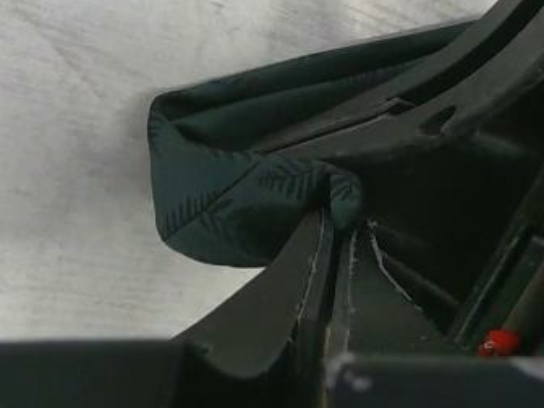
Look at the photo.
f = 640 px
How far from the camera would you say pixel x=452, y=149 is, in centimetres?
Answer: 13.1
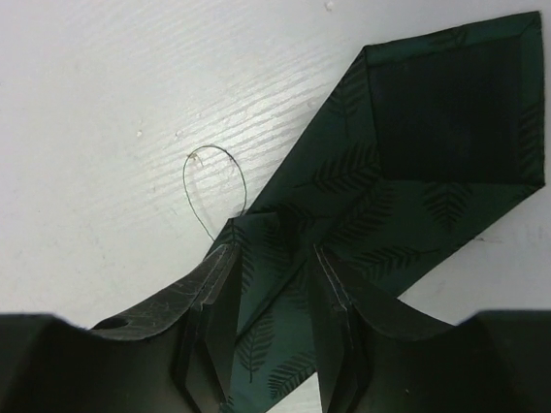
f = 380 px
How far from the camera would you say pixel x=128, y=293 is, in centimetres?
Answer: 19.4
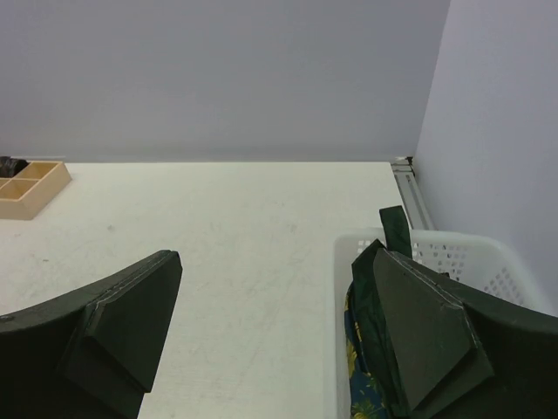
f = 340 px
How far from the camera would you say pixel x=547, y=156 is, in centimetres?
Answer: 40.7
